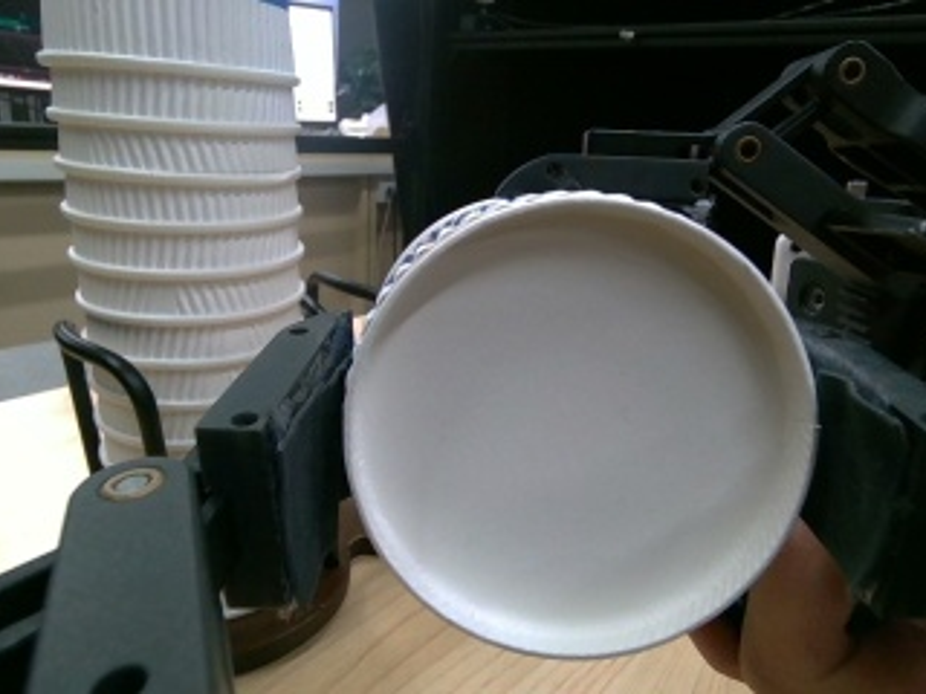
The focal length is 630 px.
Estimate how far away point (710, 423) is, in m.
0.085
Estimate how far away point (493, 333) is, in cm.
8.5
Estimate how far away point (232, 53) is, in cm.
18.7
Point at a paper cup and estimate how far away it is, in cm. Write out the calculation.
Position in the image: (580, 426)
Edge pixels: (345, 425), (814, 425)
Apparent size = 814 − 345 = 469 px
True size ≈ 6.2 cm
Depth = focal length × true size ÷ apparent size = 630 × 6.2 ÷ 469 = 8.3 cm
